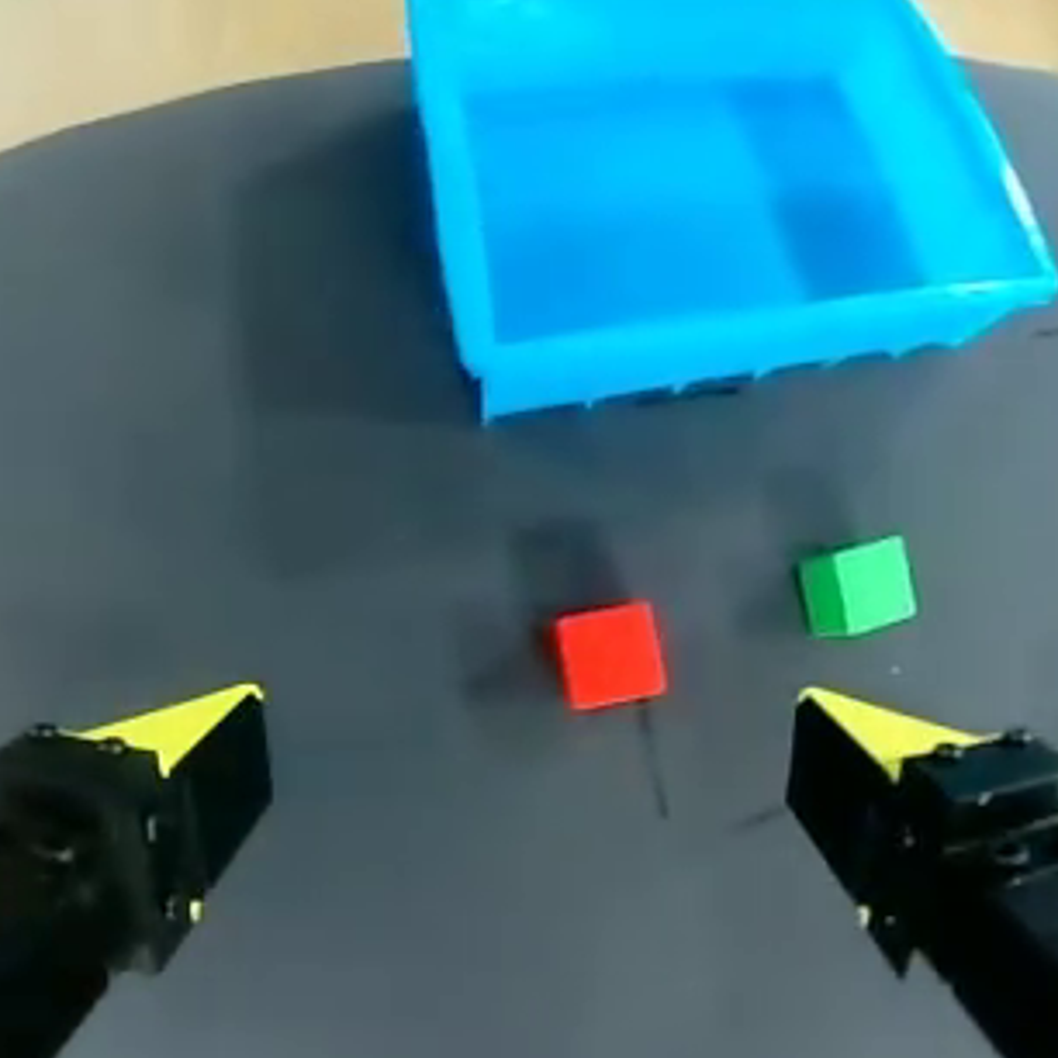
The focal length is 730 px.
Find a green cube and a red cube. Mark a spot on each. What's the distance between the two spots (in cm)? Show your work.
Green cube: at (859, 589), depth: about 22.6 cm
Red cube: at (606, 644), depth: about 21.7 cm
Difference in the image plane: about 8.9 cm
Depth difference = 22.6 - 21.7 = 0.9 cm
Distance = sqrt(difference in the image plane^2 + depth difference^2) = sqrt(8.9^2 + 0.9^2) = 8.9 cm
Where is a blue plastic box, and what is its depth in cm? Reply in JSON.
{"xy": [713, 174], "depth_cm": 29.6}
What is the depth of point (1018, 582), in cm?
25.9
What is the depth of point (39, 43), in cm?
119.0
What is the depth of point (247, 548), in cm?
24.3
